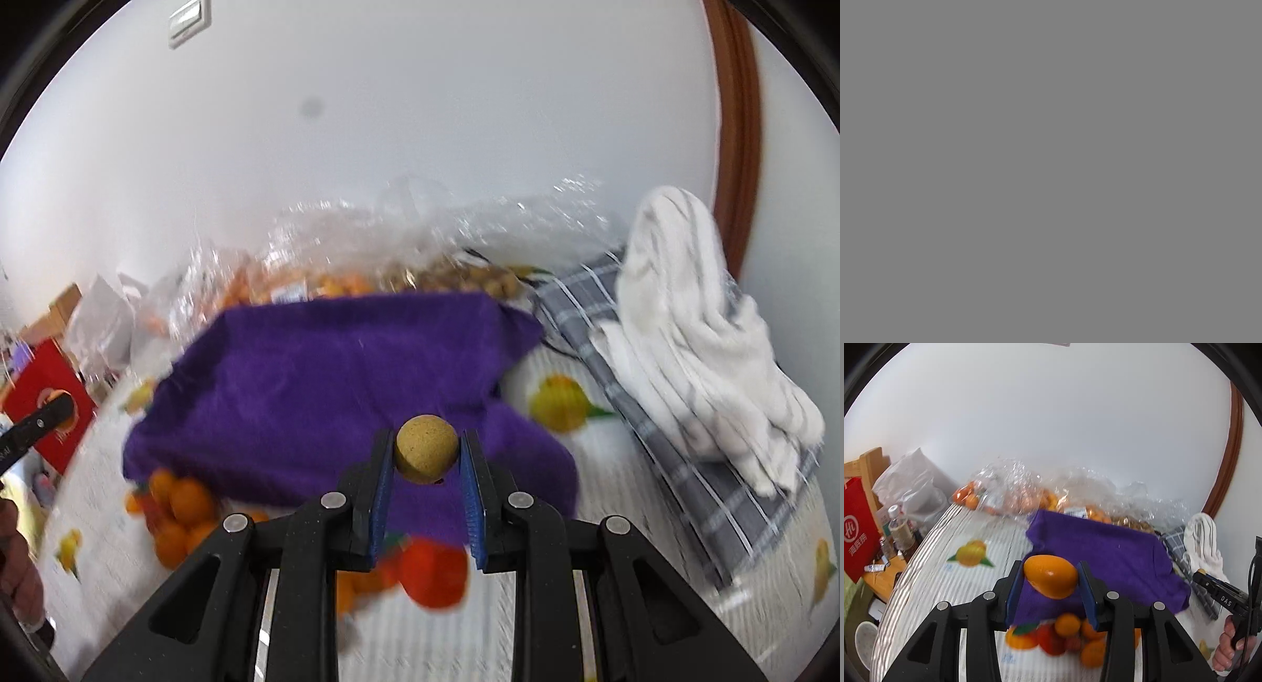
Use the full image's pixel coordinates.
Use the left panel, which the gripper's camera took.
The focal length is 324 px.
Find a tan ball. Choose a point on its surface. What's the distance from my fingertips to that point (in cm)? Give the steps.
Where the fingertips would meet: pixel (430, 445), depth ~ 12.9 cm
Tan ball: pixel (425, 456), depth ~ 10.7 cm
Forward = object depth - fingertip depth = 10.7 - 12.9 = -2.2 cm
Right of the fingertips ~ -0.1 cm
Down from the fingertips ~ -0.3 cm
Distance = sqrt(forward**2 + right**2 + down**2) = sqrt((-2.2)**2 + (-0.1)**2 + (-0.3)**2) = 2.2 cm
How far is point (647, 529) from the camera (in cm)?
15.3
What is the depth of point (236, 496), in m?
0.196
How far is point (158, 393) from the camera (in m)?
0.247
